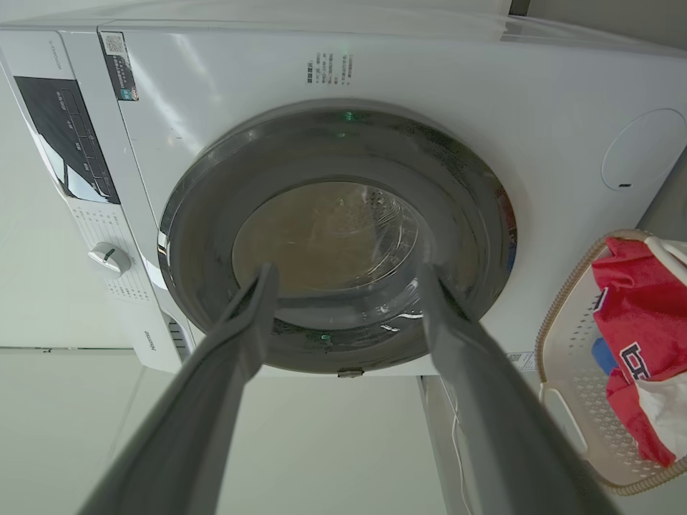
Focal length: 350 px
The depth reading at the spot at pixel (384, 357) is 25.2 inches.
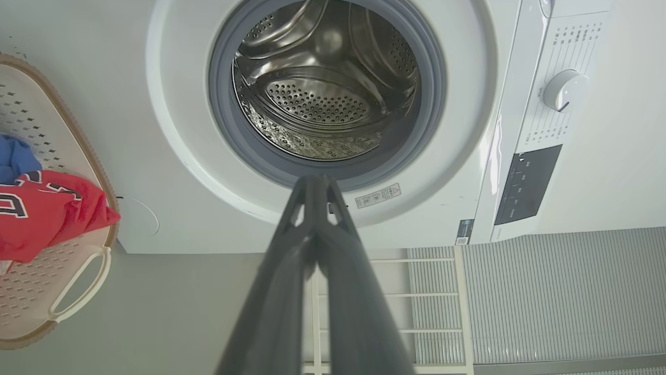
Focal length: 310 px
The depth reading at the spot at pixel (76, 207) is 16.6 inches.
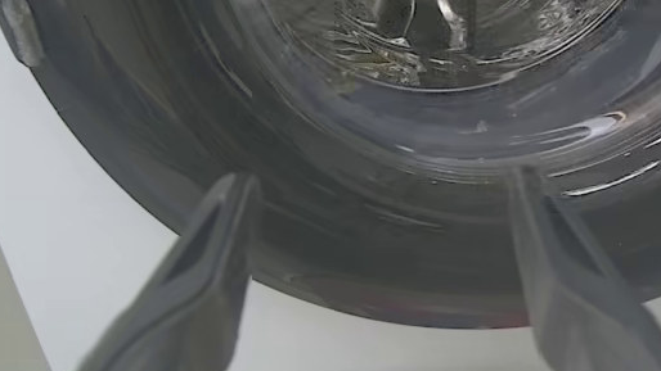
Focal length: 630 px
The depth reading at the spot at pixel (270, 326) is 18.8 inches.
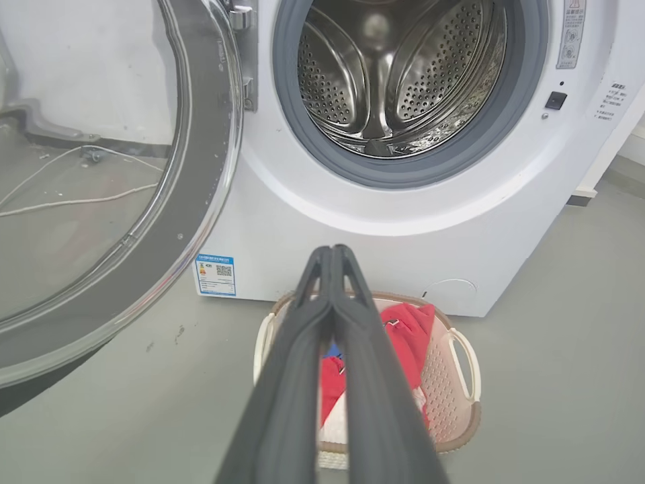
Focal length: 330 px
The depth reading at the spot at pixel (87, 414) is 20.6 inches.
